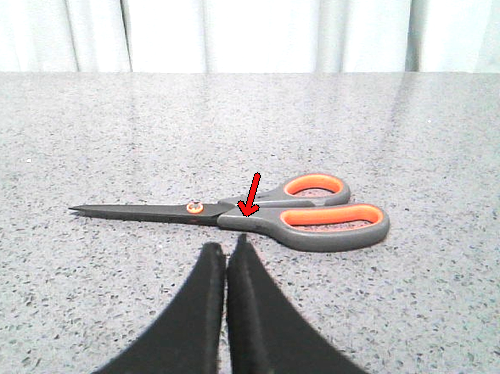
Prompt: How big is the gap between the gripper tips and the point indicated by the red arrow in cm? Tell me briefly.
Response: The gap is 14.2 cm.

